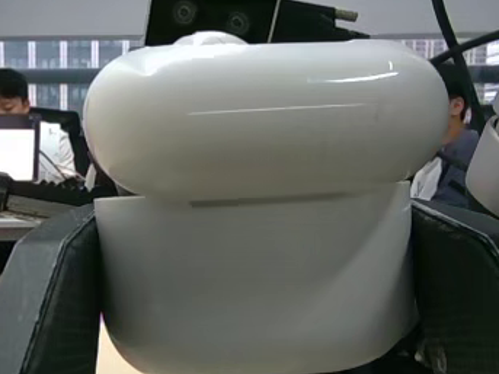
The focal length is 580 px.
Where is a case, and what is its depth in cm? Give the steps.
Position in the image: (258, 210)
Opposite edges: (97, 222), (409, 192)
Apparent span = sqrt((409 - 97)^2 + (222 - 192)^2) = 313 px
Actual span ≈ 4.9 cm
Distance = focal length * actual span / apparent span = 580 * 4.9 / 313 = 9.1 cm
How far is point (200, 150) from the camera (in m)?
0.078
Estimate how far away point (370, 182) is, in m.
0.085
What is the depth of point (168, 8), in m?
0.197
